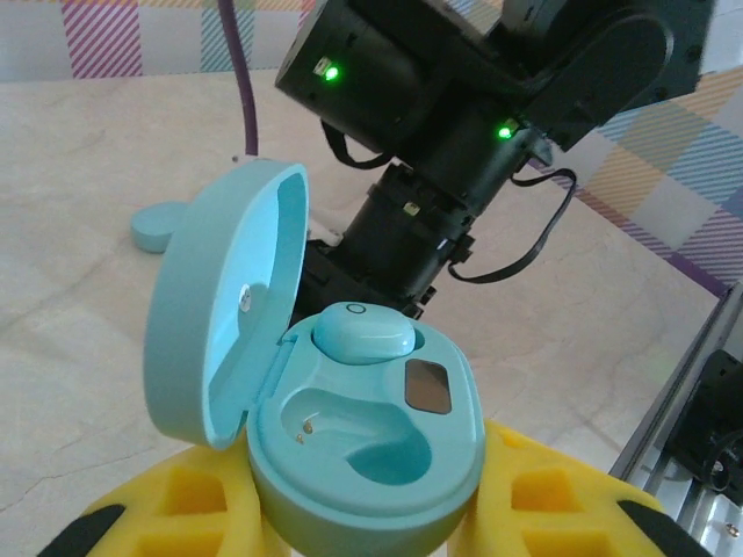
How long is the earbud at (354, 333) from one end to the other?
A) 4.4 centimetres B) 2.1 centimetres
B)
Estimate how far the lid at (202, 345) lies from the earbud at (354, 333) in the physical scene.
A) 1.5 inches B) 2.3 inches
A)
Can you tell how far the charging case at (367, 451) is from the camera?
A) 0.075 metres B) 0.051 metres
A)
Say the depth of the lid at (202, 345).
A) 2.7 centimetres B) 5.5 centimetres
B)
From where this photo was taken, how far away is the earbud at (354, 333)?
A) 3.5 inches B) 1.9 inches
A)
